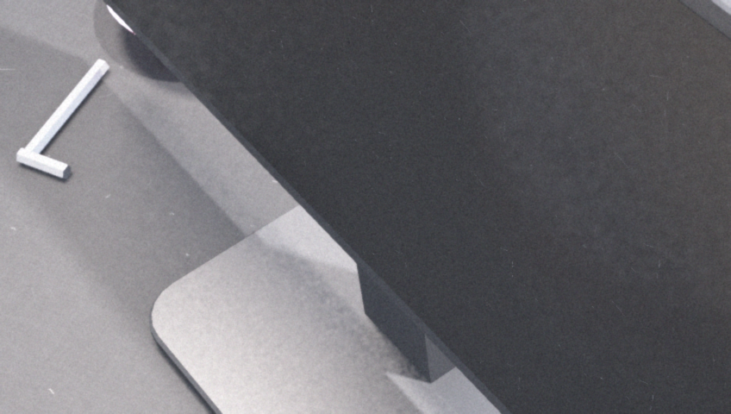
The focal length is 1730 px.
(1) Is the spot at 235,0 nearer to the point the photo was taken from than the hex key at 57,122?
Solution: Yes.
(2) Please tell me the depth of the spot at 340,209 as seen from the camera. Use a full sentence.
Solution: In camera coordinates, the spot at 340,209 has a depth of 78.5 centimetres.
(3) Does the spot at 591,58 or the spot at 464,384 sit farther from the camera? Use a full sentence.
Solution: Of the spot at 591,58 and the spot at 464,384, the one sitting further away is the spot at 464,384.
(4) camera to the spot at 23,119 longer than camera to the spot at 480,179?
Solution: Yes.
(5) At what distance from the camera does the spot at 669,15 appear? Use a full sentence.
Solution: The spot at 669,15 appears at a camera distance of 46.3 centimetres.
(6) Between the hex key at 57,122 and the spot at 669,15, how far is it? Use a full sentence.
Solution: The hex key at 57,122 lies at a distance from the spot at 669,15 of about 58.2 centimetres.
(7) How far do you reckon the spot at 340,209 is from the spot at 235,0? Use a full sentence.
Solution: Measured in 3D, the distance from the spot at 340,209 to the spot at 235,0 is 10.6 centimetres.
